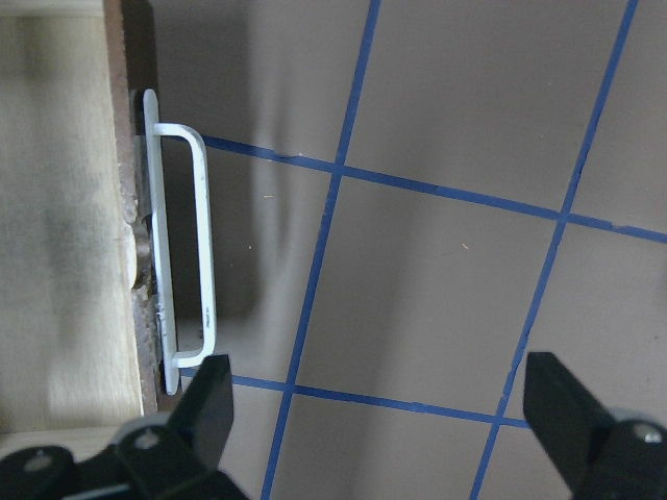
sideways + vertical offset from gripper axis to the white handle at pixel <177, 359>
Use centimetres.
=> 12.8 centimetres to the left, 7.3 centimetres down
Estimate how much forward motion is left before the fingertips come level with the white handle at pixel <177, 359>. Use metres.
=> 0.161 metres
